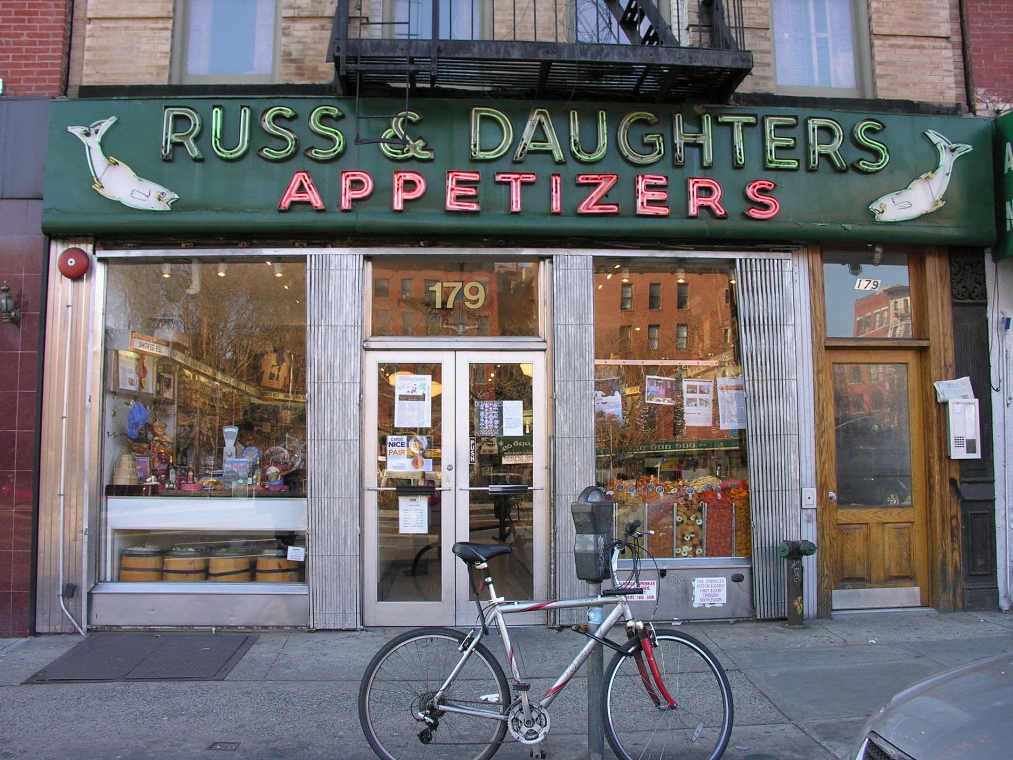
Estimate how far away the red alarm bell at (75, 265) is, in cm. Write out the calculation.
Edge pixels: (73, 247), (73, 279)
Physical span ~ 28.7 cm
Span in the image = 279 - 247 = 32 px
Focal length ~ 700 px
Depth = focal length * physical span / span in the image = 700 * 28.7 / 32 = 627.8 cm
